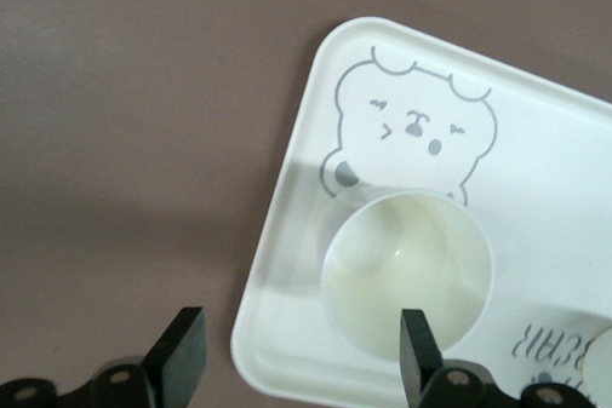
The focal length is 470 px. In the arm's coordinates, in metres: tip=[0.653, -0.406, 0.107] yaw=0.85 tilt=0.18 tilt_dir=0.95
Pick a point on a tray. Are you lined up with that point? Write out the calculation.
Tray: pixel (568, 200)
Spot straight below the gripper: (280, 267)
Error right in the picture: about 0.183 m
Error up in the picture: about 0.029 m
Picture right, in the arm's axes = (cos(yaw), sin(yaw)) = (cos(0.85), sin(0.85)) = (0.660, 0.751)
Picture up, in the arm's axes = (-sin(yaw), cos(yaw)) = (-0.751, 0.660)
Move = error right * picture right + error up * picture up = 0.183 * (0.660, 0.751) + 0.029 * (-0.751, 0.660) = (0.099, 0.157) m
New position = tip + move = (0.653, -0.406) + (0.099, 0.157) = (0.752, -0.249) m
Length of the move = sqrt(0.099^2 + 0.157^2) = 0.186 m
Lined up (within 0.02 m)? 0.186 >= 0.02, so no
